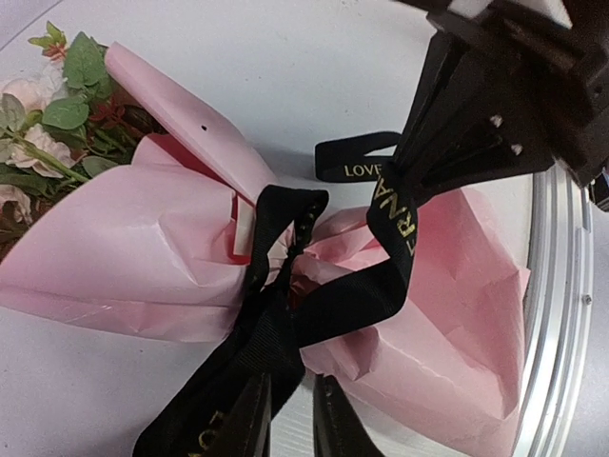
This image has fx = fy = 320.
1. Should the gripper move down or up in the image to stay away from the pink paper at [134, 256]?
down
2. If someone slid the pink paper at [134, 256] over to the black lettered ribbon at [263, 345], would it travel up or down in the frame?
down
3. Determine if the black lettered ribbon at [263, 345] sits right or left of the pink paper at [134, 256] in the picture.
right
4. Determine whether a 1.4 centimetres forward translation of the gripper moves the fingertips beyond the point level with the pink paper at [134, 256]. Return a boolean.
false
